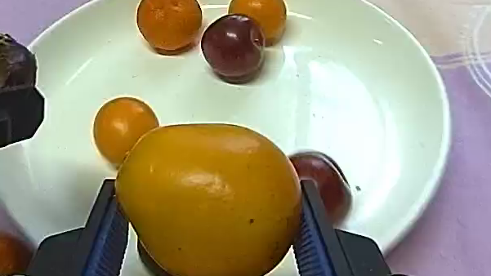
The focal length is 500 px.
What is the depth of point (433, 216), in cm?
23.3
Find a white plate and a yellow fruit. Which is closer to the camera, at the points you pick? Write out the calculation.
White plate: pixel (350, 86), depth ≈ 30.2 cm
Yellow fruit: pixel (209, 201), depth ≈ 9.6 cm
Comparison: 9.6 < 30.2
Closer to the camera: yellow fruit
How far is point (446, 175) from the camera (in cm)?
25.0
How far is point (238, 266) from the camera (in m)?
0.10
